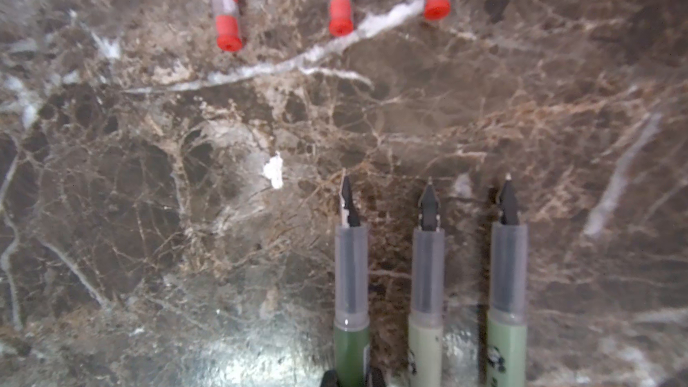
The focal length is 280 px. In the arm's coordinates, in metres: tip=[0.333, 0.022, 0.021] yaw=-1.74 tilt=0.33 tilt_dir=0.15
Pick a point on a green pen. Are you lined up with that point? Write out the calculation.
Green pen: pixel (510, 234)
Spot straight below the gripper: (345, 363)
Offset right in the picture ≈ 0.053 m
Offset up in the picture ≈ 0.042 m
Picture right, in the arm's axes = (cos(yaw), sin(yaw)) = (cos(-1.74), sin(-1.74)) = (-0.168, -0.986)
Picture up, in the arm's axes = (-sin(yaw), cos(yaw)) = (0.986, -0.168)
Move = offset right × picture right + offset up × picture up = 0.053 × (-0.168, -0.986) + 0.042 × (0.986, -0.168) = (0.033, -0.059) m
Target = tip + move = (0.333, 0.022) + (0.033, -0.059) = (0.366, -0.037) m
Length of the move = √(0.033² + (-0.059)²) = 0.068 m
Lined up (within 0.02 m)? 0.068 ≥ 0.02, so no
